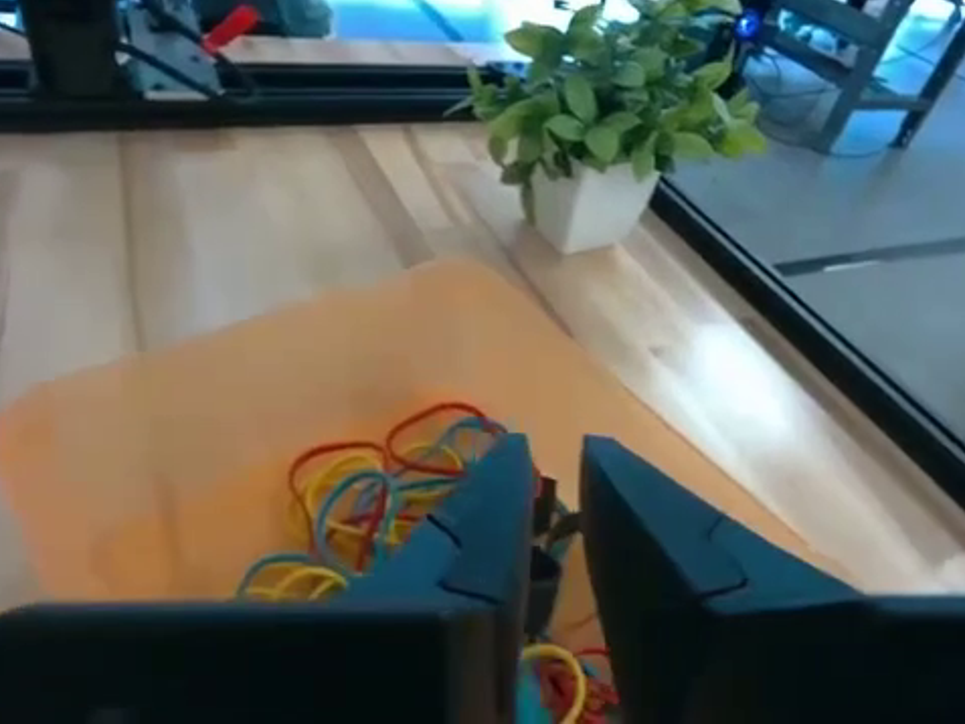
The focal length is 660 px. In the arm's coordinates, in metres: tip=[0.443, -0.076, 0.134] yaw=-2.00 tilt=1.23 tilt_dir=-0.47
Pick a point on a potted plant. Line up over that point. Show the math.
Potted plant: at (609, 118)
Where the gripper would land: below the image
Error right in the image ≈ 0.047 m
Error up in the image ≈ 0.274 m
Image right, in the arm's axes = (cos(yaw), sin(yaw)) = (cos(-2.00), sin(-2.00)) = (-0.416, -0.909)
Image up, in the arm's axes = (-sin(yaw), cos(yaw)) = (0.909, -0.416)
Move = error right × image right + error up × image up = 0.047 × (-0.416, -0.909) + 0.274 × (0.909, -0.416) = (0.230, -0.157) m
Goal = tip + move = (0.443, -0.076) + (0.230, -0.157) = (0.673, -0.233) m
Length of the move = √(0.230² + (-0.157)²) = 0.278 m
Lined up to begin with (within 0.02 m)? 0.278 ≥ 0.02, so no
